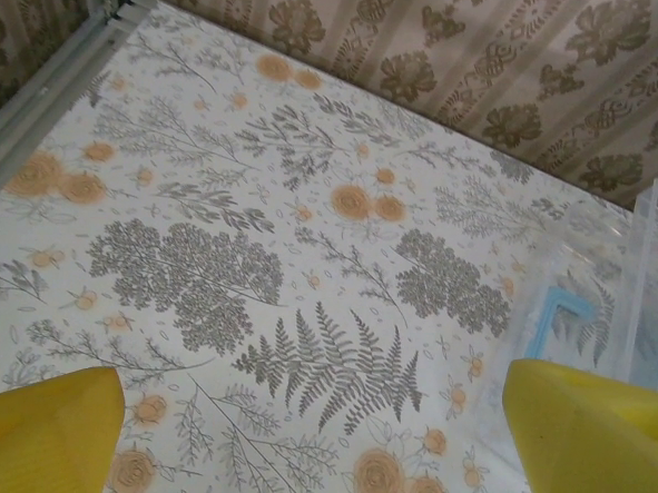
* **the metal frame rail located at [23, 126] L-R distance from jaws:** Left 10 inches.
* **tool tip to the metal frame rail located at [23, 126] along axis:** 12 inches.
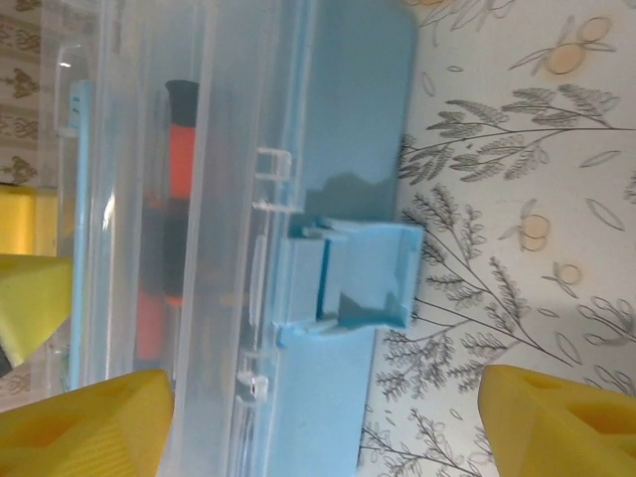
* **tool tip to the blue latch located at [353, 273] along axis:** 3 inches.
